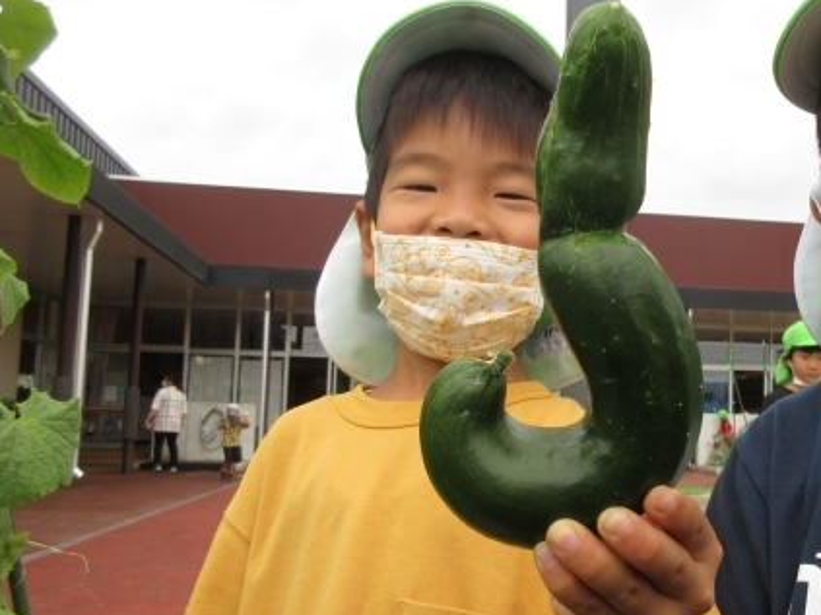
1. How far off is the beige patterned face mask at pixel (457,293) from whoever took this picture (centimeters)? A rough figure will do.
67 cm
2. How far off is the curved cucumber from whoever took this picture (centimeters)? A rough figure will do.
49 cm
3. How far off is point (635,94) from whoever took this picture (centimeters)? A rough figure will do.
50 cm
